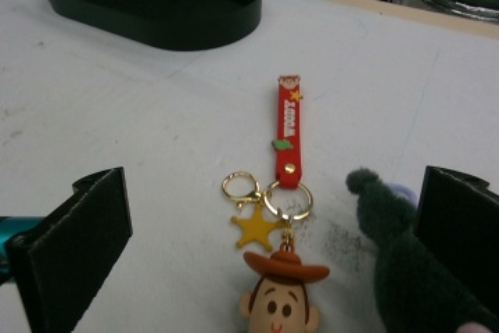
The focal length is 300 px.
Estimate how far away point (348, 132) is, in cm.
22.5
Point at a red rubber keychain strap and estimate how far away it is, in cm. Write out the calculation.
Position in the image: (287, 142)
Endpoints: (277, 131), (300, 131)
Apparent span = 300 − 277 = 23 px
Actual span ≈ 1.6 cm
Distance = focal length × actual span ÷ apparent span = 300 × 1.6 ÷ 23 = 20.9 cm
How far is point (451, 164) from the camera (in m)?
0.204
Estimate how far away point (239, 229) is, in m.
0.176
